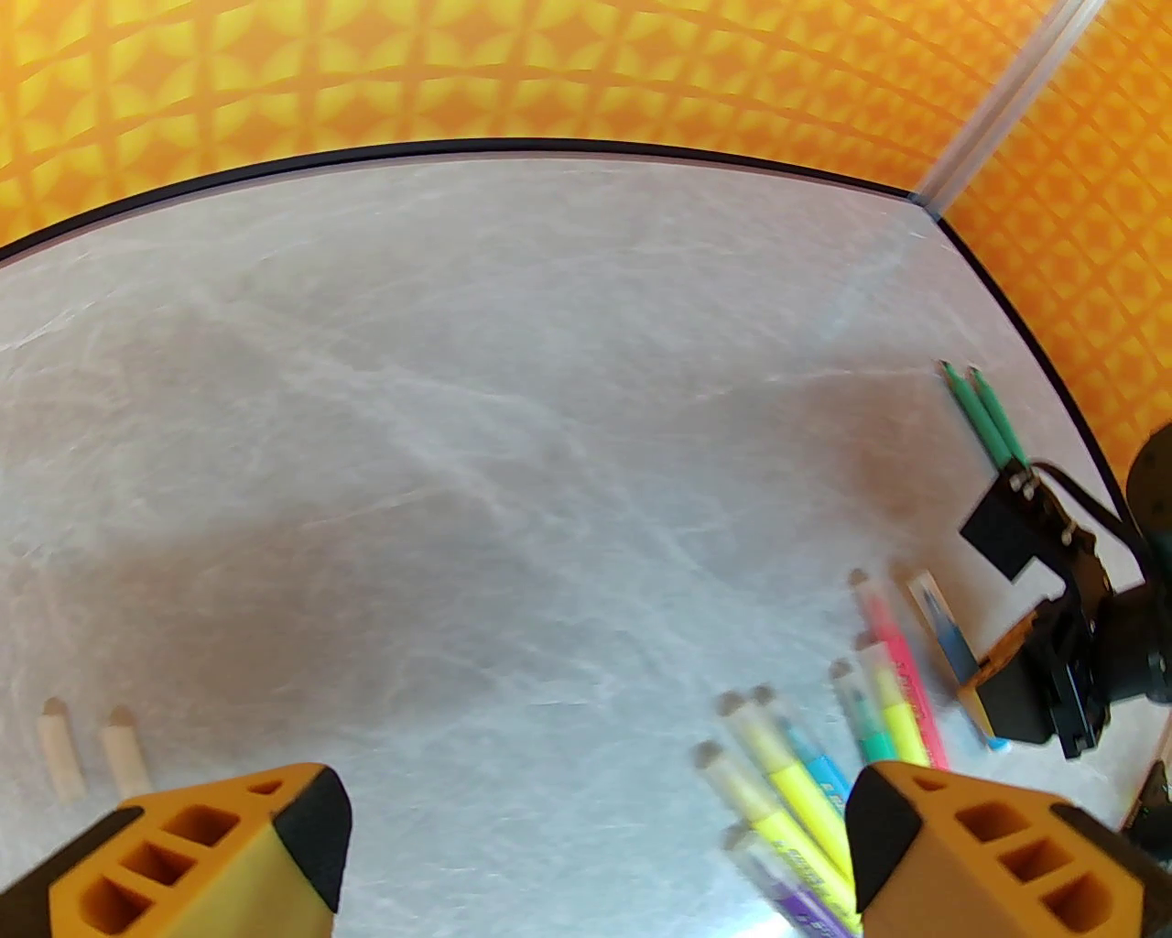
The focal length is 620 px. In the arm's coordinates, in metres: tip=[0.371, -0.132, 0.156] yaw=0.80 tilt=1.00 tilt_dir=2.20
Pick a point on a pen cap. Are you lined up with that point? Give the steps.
Pen cap: pixel (743, 790)
Going straight down, the gripper lands at: (458, 792)
Error right in the image ≈ 0.121 m
Error up in the image ≈ -0.002 m
Image right, in the arm's axes = (cos(yaw), sin(yaw)) = (cos(0.80), sin(0.80)) = (0.697, 0.717)
Image up, in the arm's axes = (-sin(yaw), cos(yaw)) = (-0.717, 0.697)
Move = error right · image right + error up · image up = 0.121 · (0.697, 0.717) + (-0.002) · (-0.717, 0.697) = (0.086, 0.085) m
Target = tip + move = (0.371, -0.132) + (0.086, 0.085) = (0.457, -0.047) m
Length of the move = √(0.086² + 0.085²) = 0.121 m
Lined up (within 0.02 m)? 0.121 ≥ 0.02, so no
